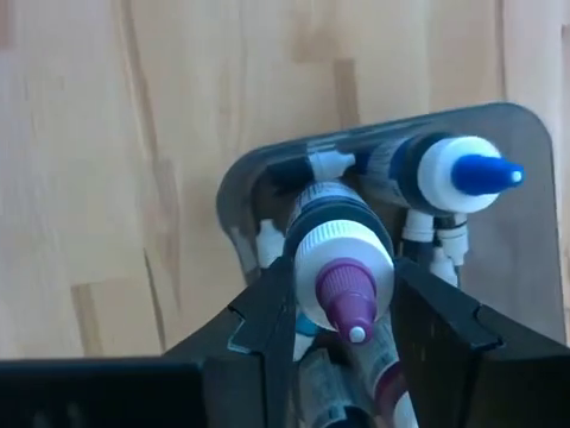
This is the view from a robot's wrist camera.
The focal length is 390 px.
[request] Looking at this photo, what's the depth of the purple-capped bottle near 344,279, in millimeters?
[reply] 94 mm.
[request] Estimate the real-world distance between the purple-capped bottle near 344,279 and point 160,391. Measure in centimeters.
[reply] 6.3 cm.
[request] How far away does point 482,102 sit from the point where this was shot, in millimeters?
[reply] 229 mm.
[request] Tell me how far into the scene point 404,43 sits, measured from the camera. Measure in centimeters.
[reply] 22.1 cm.
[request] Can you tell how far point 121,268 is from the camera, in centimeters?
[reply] 22.9 cm.
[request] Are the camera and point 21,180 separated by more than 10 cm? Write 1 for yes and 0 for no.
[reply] 1
